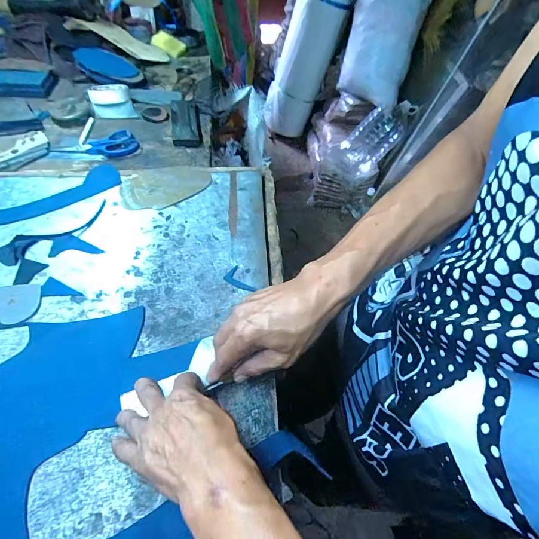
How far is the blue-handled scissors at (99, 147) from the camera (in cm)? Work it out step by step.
Opposite edges: (50, 152), (131, 132)
True size across the view ≈ 15.5 cm
Apparent size = √((131 − 50)² + (152 − 132)²) = 83 px
Focal length ≈ 340 px
Depth = focal length × true size ÷ apparent size = 340 × 15.5 ÷ 83 = 63.5 cm
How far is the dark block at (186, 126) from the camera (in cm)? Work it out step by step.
Opposite edges: (182, 100), (188, 147)
True size across the view ≈ 10.0 cm
Apparent size = √((188 − 182)² + (147 − 100)²) = 47 px
Depth = focal length × true size ÷ apparent size = 340 × 10.0 ÷ 47 = 72.3 cm
